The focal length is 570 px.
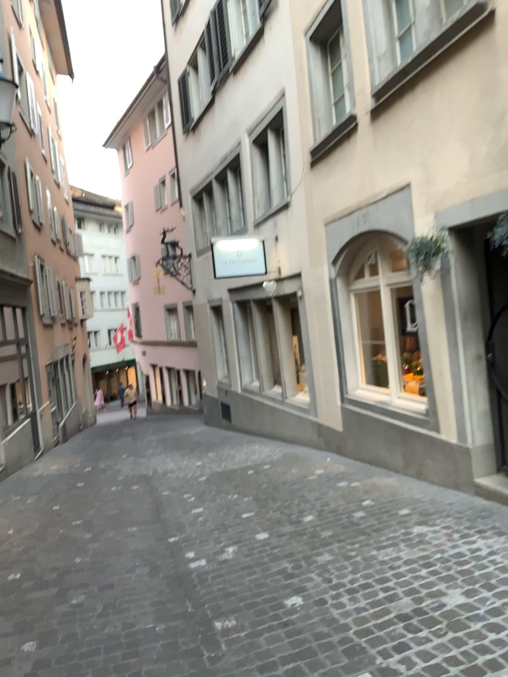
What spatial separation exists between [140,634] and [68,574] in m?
1.18

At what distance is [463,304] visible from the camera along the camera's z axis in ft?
14.9

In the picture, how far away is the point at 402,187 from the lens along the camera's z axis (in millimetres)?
4848

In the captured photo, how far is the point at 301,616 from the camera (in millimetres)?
3014

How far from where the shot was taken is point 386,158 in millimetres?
4926

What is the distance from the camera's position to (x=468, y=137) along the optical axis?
4078mm

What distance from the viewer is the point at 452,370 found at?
458cm

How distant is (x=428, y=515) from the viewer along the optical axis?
418 cm

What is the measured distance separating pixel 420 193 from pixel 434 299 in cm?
87

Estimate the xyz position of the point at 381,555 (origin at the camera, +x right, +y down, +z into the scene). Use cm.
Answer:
(80, 139, 361)

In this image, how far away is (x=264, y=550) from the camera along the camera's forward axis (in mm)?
4066

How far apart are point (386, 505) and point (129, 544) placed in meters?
2.07

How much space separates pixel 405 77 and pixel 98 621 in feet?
14.8

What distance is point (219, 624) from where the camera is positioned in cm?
308

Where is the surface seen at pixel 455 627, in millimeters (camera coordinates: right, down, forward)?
(943, 1369, 2684)

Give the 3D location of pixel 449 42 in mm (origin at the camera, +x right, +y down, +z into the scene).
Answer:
(1414, -2137, 4133)
